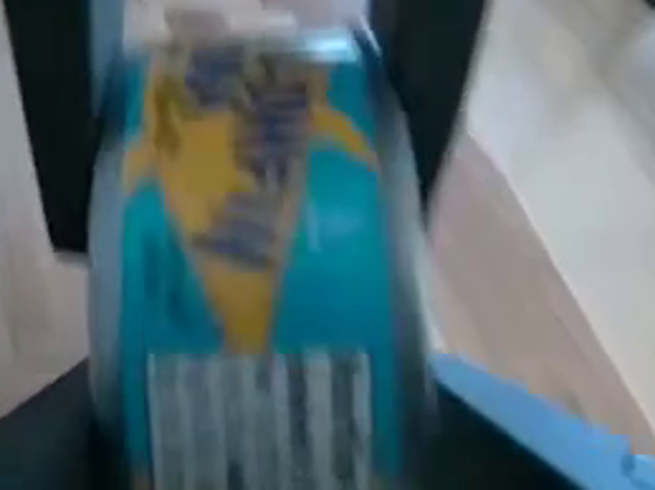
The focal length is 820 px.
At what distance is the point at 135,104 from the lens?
91 mm

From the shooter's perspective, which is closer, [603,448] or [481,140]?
[603,448]

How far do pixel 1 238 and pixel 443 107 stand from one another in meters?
0.120

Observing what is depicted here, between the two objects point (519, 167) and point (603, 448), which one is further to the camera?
point (519, 167)

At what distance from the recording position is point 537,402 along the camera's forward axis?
0.093m

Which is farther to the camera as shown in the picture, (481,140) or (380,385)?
(481,140)

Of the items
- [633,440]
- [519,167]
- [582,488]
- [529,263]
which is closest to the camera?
[582,488]

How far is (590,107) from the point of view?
0.287m

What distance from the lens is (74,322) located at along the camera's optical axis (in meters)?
0.170

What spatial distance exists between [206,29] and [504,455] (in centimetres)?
19.6

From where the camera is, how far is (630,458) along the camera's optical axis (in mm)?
79

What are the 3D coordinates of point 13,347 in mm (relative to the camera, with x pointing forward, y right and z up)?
(161, -64, -21)

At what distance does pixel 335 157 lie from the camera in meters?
0.086

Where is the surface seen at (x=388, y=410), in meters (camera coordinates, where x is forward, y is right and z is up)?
(0.081, 0.006, -0.016)

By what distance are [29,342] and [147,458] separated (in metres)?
0.095

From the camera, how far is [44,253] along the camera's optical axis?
0.178 m

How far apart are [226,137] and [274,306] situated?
0.76 inches

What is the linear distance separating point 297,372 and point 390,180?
22 mm

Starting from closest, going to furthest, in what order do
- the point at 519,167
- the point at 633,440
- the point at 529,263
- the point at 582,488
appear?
1. the point at 582,488
2. the point at 633,440
3. the point at 529,263
4. the point at 519,167

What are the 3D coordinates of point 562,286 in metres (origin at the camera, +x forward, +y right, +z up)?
(0.227, 0.060, -0.011)

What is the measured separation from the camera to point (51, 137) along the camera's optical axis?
9.0 centimetres

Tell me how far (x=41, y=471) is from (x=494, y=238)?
0.580 ft

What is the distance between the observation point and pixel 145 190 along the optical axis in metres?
0.083
